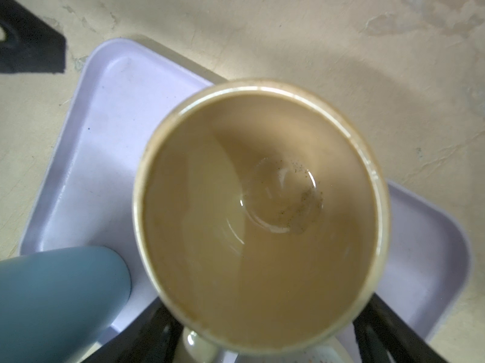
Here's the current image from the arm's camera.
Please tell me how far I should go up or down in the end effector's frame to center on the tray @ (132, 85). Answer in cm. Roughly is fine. up by 8cm
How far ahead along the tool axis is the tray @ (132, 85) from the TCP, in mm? 124mm
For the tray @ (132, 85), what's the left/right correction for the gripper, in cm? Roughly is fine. left by 11cm
